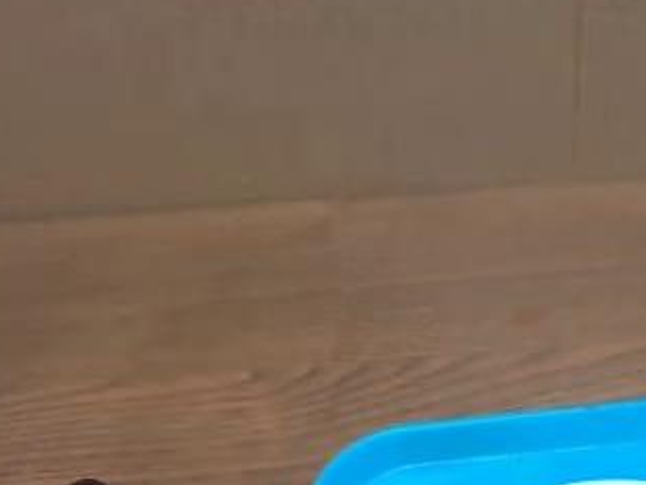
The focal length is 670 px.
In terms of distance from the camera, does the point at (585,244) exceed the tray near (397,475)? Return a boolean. True
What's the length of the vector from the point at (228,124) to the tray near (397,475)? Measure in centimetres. Roughly 38.5 cm
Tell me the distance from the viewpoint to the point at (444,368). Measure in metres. Roughly 0.384 m
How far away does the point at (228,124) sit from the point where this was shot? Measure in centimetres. Roughly 61.3 cm
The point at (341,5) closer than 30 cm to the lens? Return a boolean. False
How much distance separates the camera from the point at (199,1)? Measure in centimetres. Roughly 57.2 cm
